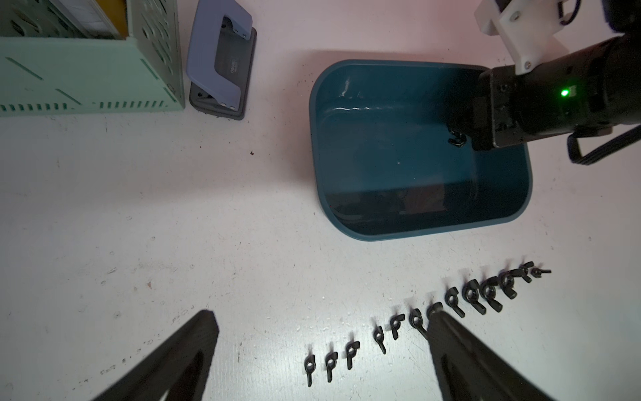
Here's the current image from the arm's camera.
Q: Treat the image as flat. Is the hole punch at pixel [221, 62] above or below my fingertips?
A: Above.
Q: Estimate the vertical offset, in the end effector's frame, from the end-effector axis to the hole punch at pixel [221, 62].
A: Up by 10.0 cm.
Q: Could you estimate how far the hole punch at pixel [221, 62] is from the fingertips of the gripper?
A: About 26.0 cm.
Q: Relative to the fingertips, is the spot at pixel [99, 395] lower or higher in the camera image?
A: Lower.
